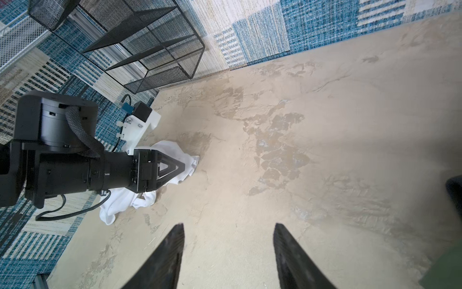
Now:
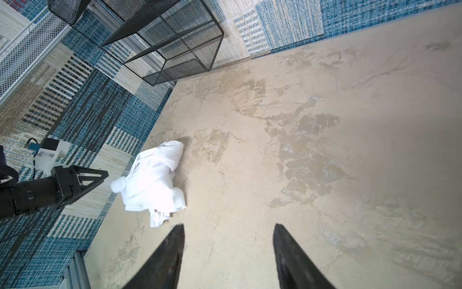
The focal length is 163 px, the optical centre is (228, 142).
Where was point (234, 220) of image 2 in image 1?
[216, 212]
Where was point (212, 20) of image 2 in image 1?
[194, 34]
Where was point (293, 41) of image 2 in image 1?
[266, 55]
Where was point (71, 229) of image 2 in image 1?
[33, 248]
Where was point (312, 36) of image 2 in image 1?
[281, 51]
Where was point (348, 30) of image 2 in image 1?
[308, 48]
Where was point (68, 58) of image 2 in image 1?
[44, 63]
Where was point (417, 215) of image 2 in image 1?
[363, 185]
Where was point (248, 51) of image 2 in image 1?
[227, 64]
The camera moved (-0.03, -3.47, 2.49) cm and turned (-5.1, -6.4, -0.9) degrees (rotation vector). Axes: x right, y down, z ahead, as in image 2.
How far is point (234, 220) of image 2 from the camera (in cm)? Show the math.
Same point in image 1: (216, 212)
Lens distortion: small, but non-square pixels can throw off triangulation
Estimated depth ≈ 28.9 cm
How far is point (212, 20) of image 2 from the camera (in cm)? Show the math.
Same point in image 1: (194, 34)
Lens distortion: small, but non-square pixels can throw off triangulation
Estimated depth ≈ 41.5 cm
